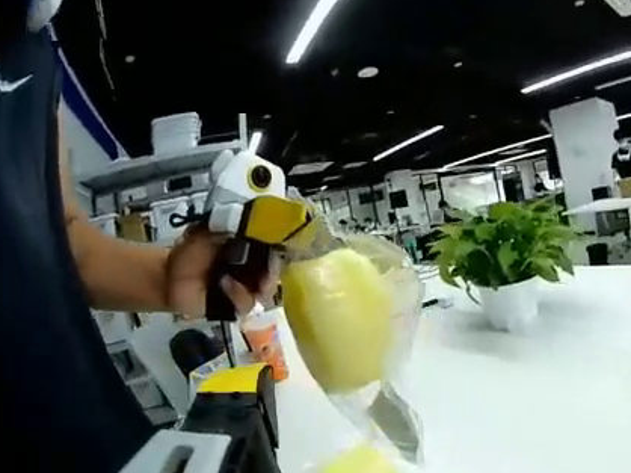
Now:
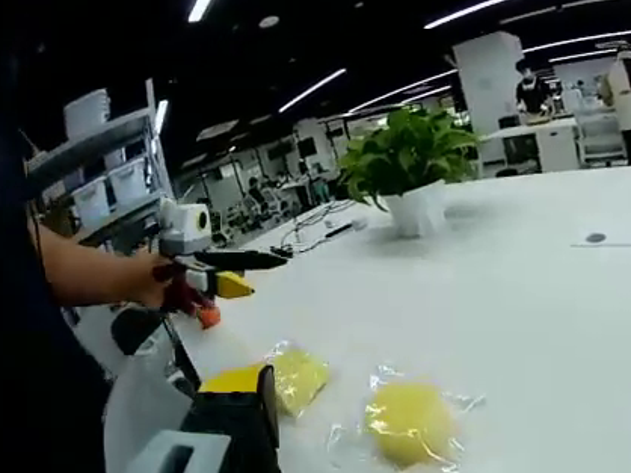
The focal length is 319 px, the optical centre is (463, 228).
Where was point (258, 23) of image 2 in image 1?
[357, 72]
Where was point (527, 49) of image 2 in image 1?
[621, 115]
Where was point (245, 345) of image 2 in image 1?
[312, 415]
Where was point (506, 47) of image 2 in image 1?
[600, 114]
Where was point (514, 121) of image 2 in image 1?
[607, 192]
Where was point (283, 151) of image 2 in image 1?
[373, 198]
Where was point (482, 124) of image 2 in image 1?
[575, 194]
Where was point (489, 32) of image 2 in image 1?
[585, 98]
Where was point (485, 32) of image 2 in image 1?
[580, 98]
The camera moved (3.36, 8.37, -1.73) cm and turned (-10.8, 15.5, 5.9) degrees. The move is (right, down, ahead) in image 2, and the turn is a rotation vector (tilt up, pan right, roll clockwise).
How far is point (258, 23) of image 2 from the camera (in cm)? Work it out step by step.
Same point in image 1: (357, 72)
Lens distortion: too large to triangulate
Depth by eye ≈ 235.1 cm
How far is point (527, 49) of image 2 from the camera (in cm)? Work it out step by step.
Same point in image 1: (621, 115)
Lens distortion: too large to triangulate
Depth by eye ≈ 582.1 cm
